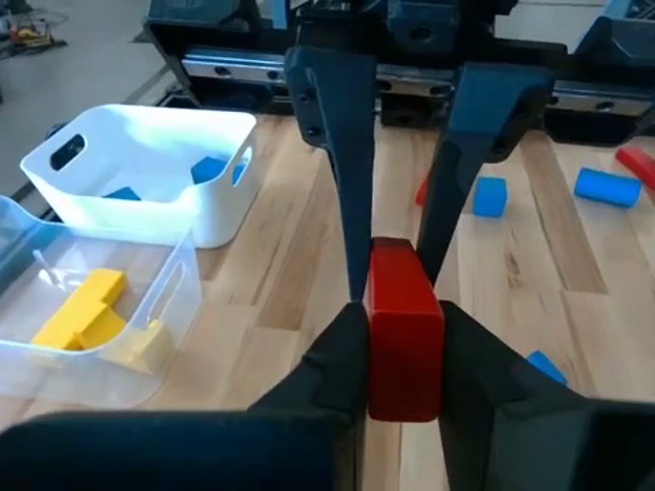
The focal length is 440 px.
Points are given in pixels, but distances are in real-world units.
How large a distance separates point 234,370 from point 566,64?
29.5cm

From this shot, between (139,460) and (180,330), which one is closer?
(139,460)

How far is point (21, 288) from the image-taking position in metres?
0.415

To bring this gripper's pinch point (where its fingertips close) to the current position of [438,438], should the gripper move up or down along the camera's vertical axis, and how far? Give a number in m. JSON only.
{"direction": "down", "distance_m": 0.111}

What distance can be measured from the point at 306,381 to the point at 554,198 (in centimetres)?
49.2

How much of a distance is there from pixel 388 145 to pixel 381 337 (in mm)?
521

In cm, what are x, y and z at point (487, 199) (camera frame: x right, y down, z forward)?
(16.8, -4.8, 45.1)

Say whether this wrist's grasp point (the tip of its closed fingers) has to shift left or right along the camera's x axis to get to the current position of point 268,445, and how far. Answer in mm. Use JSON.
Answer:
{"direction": "left", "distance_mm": 23}

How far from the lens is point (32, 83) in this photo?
297.6 centimetres

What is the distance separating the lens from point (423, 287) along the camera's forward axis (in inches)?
4.02

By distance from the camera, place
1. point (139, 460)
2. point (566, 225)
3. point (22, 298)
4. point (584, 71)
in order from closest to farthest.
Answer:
point (139, 460), point (584, 71), point (22, 298), point (566, 225)

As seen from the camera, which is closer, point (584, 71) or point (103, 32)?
point (584, 71)

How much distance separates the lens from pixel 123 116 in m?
0.512

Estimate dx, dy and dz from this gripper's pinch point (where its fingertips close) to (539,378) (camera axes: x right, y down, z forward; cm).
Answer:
(1.5, 0.1, -4.2)

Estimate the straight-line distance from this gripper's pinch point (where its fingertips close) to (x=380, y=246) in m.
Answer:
0.043

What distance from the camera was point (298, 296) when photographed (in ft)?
1.293

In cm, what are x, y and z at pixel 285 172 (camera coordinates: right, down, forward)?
(-4.9, -8.8, 54.1)

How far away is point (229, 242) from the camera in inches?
17.79

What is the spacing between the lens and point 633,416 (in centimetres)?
3.5

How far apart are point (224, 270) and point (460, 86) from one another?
322mm

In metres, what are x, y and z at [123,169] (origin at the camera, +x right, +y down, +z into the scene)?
(-0.239, -0.089, 0.537)

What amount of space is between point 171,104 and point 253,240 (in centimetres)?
33.1

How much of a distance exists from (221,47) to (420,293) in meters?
0.126

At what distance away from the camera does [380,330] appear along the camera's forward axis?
8.5 cm

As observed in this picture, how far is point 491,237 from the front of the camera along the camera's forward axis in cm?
43.7

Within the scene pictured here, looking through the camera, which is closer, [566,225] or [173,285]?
[173,285]

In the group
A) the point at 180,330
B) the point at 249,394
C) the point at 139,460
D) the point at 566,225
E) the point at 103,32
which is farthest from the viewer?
the point at 103,32
